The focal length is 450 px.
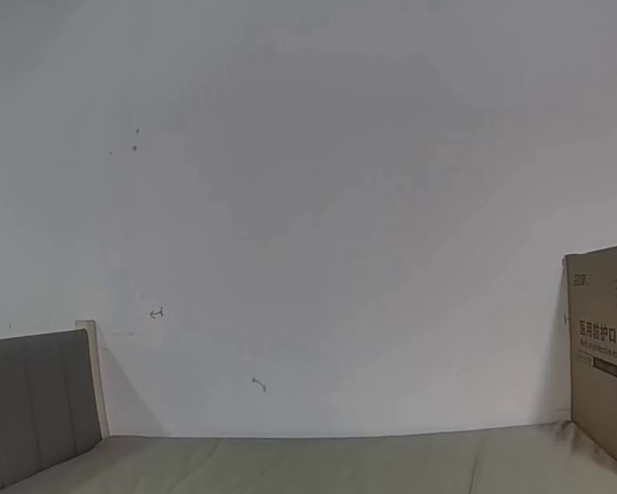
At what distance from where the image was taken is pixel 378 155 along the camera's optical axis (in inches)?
51.36

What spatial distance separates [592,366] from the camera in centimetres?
94.8

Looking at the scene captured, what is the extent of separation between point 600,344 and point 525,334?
0.280 metres

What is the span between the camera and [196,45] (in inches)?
58.25

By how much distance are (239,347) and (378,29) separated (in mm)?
1079

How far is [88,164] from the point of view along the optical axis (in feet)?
5.000

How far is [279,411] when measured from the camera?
129.5 cm

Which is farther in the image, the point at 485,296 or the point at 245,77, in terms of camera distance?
the point at 245,77

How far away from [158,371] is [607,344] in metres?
1.307

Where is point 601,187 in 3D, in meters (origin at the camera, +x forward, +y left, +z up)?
(1.151, -0.870, 0.202)

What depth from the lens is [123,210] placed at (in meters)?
1.471

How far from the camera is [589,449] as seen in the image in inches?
33.45

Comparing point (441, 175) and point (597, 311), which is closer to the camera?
point (597, 311)

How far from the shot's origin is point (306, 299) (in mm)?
1309

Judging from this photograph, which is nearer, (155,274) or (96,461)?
(96,461)

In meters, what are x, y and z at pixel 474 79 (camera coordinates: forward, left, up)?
(1.266, -0.485, 0.529)

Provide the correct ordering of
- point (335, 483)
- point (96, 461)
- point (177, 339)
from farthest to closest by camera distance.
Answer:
point (177, 339) → point (96, 461) → point (335, 483)

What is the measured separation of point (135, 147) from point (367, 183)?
0.810m

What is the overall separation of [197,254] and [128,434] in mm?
652

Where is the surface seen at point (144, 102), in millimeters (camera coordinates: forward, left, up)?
(1498, 590, 498)

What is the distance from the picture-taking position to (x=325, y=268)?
4.284ft

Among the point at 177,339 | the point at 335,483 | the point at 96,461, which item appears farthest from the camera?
the point at 177,339

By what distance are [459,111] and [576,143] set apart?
1.236 feet
